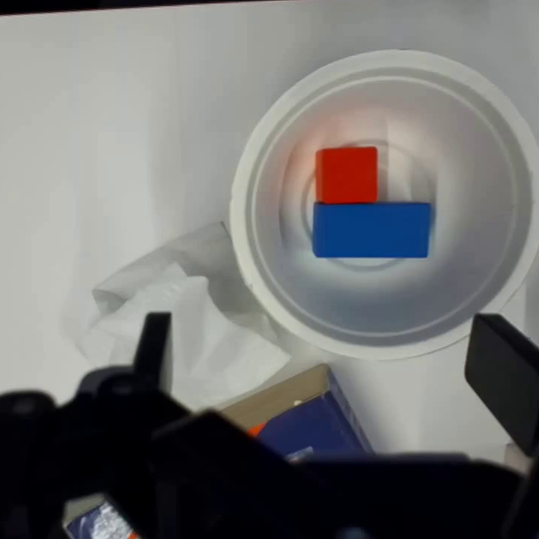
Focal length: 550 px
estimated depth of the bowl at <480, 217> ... 0.299 m
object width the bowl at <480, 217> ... 0.153 m
